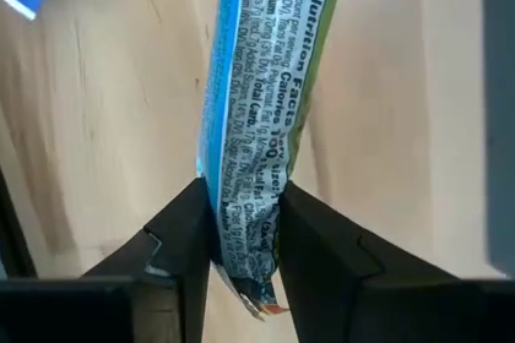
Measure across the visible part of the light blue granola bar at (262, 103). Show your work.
Physical size ≈ 2.3 cm
Edges: (205, 96), (307, 110)
Size in the image = √((307 - 205)² + (110 - 96)²) = 103 px
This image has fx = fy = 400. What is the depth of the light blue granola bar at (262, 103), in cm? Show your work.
Depth = focal length · physical size / size in the image = 400 · 2.3 / 103 = 8.9 cm
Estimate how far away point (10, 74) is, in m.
0.16
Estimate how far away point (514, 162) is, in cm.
16.8
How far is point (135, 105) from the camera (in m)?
0.17
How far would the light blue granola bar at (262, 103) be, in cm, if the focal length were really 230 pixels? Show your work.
Depth = focal length · physical size / size in the image = 230 · 2.3 / 103 = 5.1 cm
